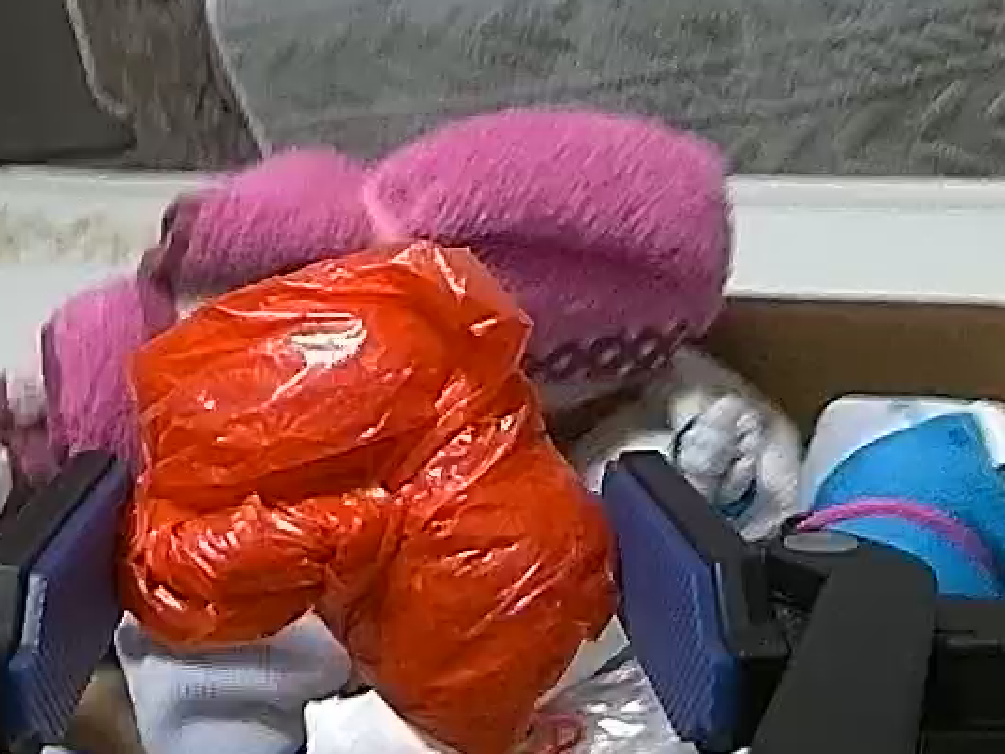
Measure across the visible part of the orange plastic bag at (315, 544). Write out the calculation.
Actual span ≈ 4.6 cm
Endpoints: (136, 614), (556, 452)
Apparent span = √((556 - 136)² + (614 - 452)²) = 450 px
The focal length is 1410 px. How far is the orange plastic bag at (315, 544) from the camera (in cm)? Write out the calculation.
Depth = focal length · actual span / apparent span = 1410 · 4.6 / 450 = 14.4 cm
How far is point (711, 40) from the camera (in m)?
1.111
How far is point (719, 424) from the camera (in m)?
0.265
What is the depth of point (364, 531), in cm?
13.6
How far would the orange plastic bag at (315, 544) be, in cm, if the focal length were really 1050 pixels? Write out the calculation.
Depth = focal length · actual span / apparent span = 1050 · 4.6 / 450 = 10.7 cm
